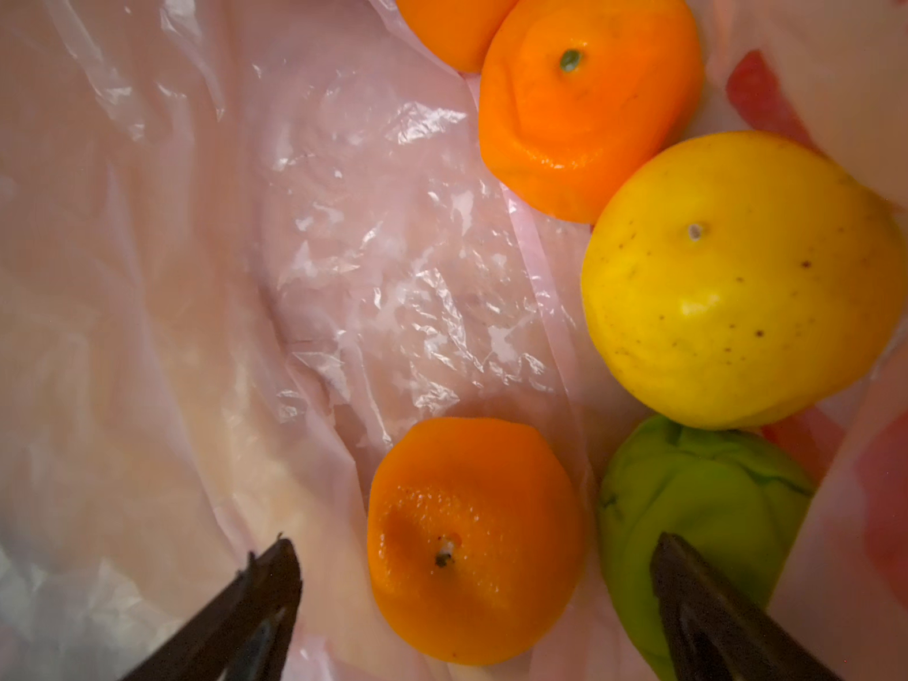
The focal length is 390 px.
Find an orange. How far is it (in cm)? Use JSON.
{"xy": [473, 540], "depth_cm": 11.8}
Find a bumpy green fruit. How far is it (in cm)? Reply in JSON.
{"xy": [712, 491], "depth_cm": 10.3}
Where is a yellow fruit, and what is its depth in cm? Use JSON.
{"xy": [741, 275], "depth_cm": 8.9}
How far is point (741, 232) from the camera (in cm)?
9.0
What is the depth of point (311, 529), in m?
0.179
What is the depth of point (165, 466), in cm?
19.5
